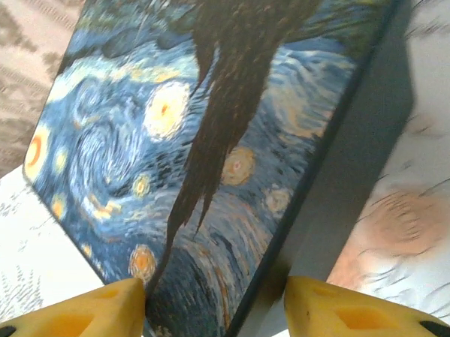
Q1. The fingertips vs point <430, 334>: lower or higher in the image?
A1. Higher

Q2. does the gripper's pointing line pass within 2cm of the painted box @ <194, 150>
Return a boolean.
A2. False

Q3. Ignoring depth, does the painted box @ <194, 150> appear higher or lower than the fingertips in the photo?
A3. Higher

